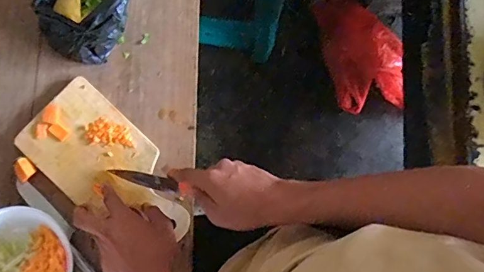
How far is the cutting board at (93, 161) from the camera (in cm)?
64.0
